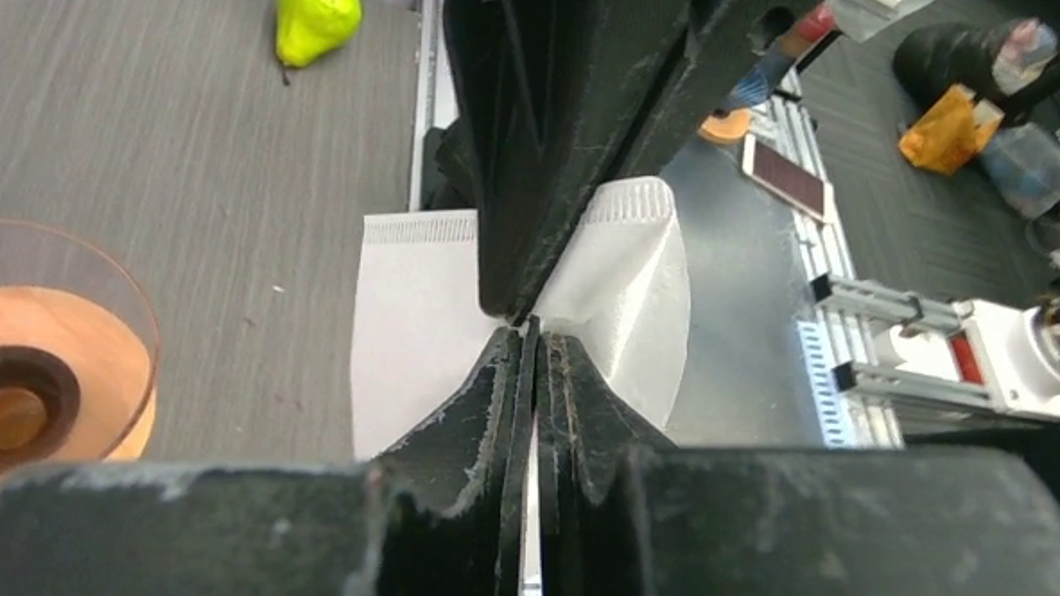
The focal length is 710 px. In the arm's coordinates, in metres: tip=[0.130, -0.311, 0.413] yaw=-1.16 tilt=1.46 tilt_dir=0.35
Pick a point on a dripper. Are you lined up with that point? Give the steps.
Dripper: at (31, 383)
Where the gripper would land if it went straight down: (536, 341)
Gap right in the picture ≈ -0.142 m
Gap up in the picture ≈ 0.063 m (measured in the arm's xy plane; from this camera angle, the point appears below the landing spot)
Picture right, in the arm's axes = (cos(yaw), sin(yaw)) = (cos(-1.16), sin(-1.16)) = (0.399, -0.917)
Picture up, in the arm's axes = (-sin(yaw), cos(yaw)) = (0.917, 0.399)
Move = gap right · picture right + gap up · picture up = -0.142 · (0.399, -0.917) + 0.063 · (0.917, 0.399) = (0.001, 0.155) m
Goal = tip + move = (0.130, -0.311) + (0.001, 0.155) = (0.131, -0.156) m
Length of the move = √(0.001² + 0.155²) = 0.155 m
Lined up (within 0.02 m)? 0.155 ≥ 0.02, so no
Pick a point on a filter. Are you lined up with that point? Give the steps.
Filter: at (417, 341)
Where the gripper would land if it went straight down: (536, 341)
Gap right in the picture ≈ -0.018 m
Gap up in the picture ≈ 0.008 m
Picture right, in the arm's axes = (cos(yaw), sin(yaw)) = (cos(-1.16), sin(-1.16)) = (0.399, -0.917)
Picture up, in the arm's axes = (-sin(yaw), cos(yaw)) = (0.917, 0.399)
Move = gap right · picture right + gap up · picture up = -0.018 · (0.399, -0.917) + 0.008 · (0.917, 0.399) = (0.000, 0.020) m
Goal = tip + move = (0.130, -0.311) + (0.000, 0.020) = (0.130, -0.291) m
Length of the move = √(0.000² + 0.020²) = 0.02000 m
Lined up (within 0.02 m)? 0.02000 ≥ 0.02, so no
